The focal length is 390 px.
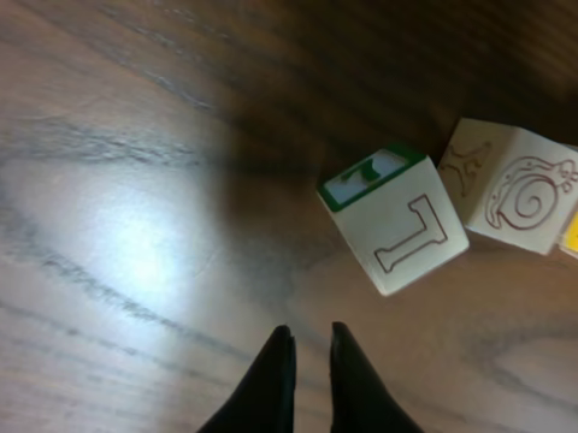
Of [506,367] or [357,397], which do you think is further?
[506,367]

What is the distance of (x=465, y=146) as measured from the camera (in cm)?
11.9

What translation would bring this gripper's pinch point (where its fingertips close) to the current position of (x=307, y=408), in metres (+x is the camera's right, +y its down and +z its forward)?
(0.004, 0.044, 0.064)

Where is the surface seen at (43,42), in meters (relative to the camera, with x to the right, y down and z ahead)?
(-0.067, -0.048, 0.109)

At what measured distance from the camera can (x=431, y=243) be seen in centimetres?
10.7

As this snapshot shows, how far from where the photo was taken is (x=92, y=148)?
0.119 meters

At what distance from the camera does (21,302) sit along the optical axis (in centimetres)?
13.2

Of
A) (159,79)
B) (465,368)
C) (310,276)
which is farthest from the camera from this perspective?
(465,368)

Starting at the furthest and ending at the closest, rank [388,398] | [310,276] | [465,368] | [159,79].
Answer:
[465,368], [310,276], [159,79], [388,398]

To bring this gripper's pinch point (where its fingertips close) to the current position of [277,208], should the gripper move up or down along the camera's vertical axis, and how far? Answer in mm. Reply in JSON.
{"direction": "up", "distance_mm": 37}

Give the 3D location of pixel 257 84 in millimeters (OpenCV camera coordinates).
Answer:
(-9, -40, 118)

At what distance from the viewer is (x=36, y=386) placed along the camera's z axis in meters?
0.143

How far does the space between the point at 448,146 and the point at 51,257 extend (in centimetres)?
13.5

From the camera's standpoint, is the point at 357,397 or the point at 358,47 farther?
the point at 358,47

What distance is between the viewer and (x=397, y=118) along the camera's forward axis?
125 millimetres

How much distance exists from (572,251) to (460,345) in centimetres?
6.1

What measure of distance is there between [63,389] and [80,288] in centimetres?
4.2

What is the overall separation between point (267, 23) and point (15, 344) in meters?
0.135

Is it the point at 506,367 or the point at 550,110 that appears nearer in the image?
the point at 550,110

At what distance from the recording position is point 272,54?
0.380 ft

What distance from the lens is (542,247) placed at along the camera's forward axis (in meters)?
0.110

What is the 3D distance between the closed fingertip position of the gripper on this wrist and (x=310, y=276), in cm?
4.7

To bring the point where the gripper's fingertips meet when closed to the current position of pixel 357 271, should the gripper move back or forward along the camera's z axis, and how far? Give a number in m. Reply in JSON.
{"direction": "forward", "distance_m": 0.047}

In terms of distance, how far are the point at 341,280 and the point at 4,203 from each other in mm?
111

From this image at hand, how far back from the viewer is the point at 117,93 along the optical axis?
0.378 ft

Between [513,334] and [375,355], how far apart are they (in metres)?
0.060

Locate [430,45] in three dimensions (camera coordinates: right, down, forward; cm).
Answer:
(4.4, -5.3, 11.9)
